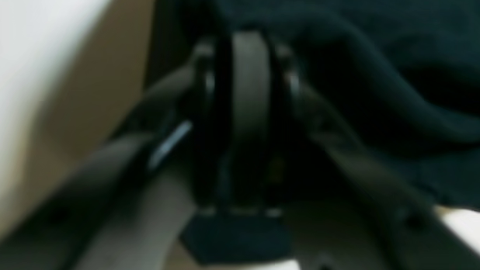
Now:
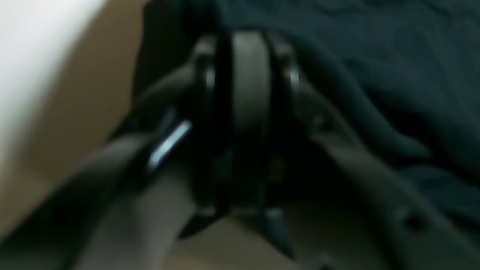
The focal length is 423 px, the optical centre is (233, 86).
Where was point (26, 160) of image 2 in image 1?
[51, 139]
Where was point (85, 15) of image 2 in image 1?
out of view
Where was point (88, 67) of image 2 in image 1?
[122, 36]
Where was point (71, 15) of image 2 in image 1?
out of view
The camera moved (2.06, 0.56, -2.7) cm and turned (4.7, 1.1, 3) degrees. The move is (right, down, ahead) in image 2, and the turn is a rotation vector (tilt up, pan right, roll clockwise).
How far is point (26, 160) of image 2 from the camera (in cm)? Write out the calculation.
Same point in image 1: (51, 139)
Lens distortion: small
Corrected for the turn = (51, 139) rotated by (-4.7, -1.1, -3) degrees = (43, 185)
Disparity in y = 185 - 160 = 25 px
Pixels from centre = 185 - 86 = 99 px
Depth = (focal length * move down - pixels from centre * move ahead) / disparity = (423 * 0.56 - 99 * (-2.7)) / 25 = (236.88 - (-267.3)) / 25 = 504.18 / 25 = 20.2 cm
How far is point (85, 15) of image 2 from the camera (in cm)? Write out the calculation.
Same point in image 1: out of view, so can't triangulate
Depth by eye ≈ 23.8 cm
